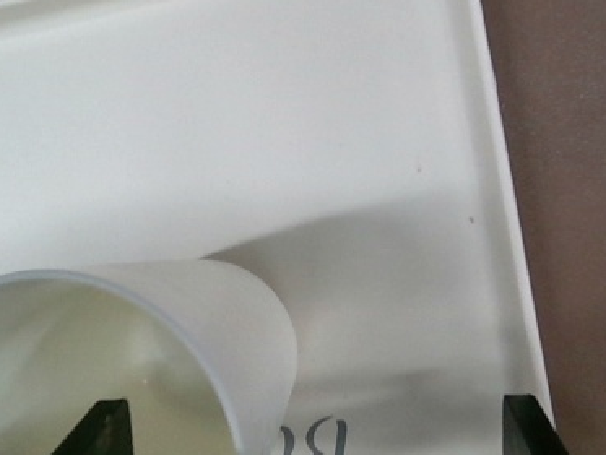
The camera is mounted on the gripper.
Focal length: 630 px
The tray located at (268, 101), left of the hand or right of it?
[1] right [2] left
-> 2
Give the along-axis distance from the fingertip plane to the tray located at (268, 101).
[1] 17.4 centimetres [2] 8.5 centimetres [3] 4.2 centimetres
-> 3
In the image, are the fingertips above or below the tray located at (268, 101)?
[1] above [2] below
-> 2
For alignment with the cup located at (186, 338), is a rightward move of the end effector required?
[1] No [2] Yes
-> 1
